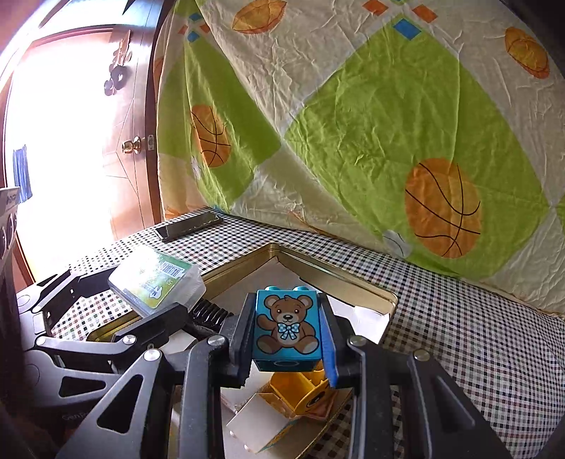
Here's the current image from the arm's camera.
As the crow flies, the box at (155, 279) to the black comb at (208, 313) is 3.2 in.
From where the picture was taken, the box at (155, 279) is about 5.1 in away.
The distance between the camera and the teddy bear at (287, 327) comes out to 3.8 in.
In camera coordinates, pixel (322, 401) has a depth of 5.2 in.
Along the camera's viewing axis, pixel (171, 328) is 4.3 in out.
